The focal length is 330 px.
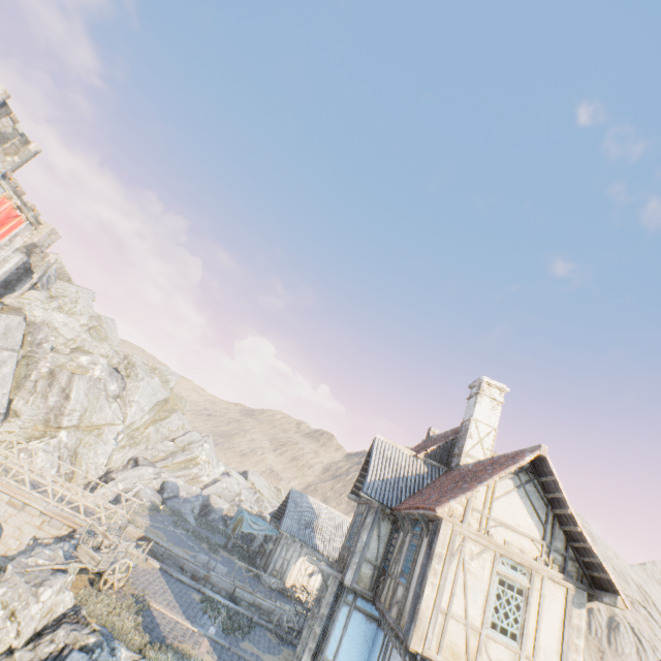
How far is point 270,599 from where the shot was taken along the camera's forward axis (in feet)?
67.0

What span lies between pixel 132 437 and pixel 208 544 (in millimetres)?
17089

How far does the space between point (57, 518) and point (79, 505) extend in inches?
108

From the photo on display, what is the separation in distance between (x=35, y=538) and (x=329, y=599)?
49.4 ft

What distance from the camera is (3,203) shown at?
22.4 metres

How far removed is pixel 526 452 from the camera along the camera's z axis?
33.3ft

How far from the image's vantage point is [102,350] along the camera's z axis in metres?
38.1

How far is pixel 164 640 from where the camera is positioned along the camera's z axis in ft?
36.9

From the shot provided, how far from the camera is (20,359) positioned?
99.6ft

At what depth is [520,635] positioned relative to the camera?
8.34 m

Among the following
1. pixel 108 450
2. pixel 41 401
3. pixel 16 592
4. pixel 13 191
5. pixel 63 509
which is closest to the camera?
pixel 16 592

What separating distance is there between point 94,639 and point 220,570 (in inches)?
505

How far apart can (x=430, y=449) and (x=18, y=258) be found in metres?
33.0

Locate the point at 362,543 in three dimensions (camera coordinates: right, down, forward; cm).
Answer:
(123, 834, 1292)

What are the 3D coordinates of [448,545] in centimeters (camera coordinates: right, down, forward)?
(326, 594, 911)

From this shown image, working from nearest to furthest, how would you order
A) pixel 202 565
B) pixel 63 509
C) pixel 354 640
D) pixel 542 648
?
pixel 542 648
pixel 354 640
pixel 63 509
pixel 202 565

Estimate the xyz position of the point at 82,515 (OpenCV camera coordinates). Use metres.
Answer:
(-12.79, 9.54, 17.02)

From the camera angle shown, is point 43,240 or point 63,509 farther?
point 43,240

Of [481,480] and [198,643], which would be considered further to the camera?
[198,643]

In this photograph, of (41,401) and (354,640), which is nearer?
(354,640)

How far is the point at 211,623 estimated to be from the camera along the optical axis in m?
14.1

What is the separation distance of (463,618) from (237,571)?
66.0 ft

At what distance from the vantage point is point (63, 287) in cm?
3691
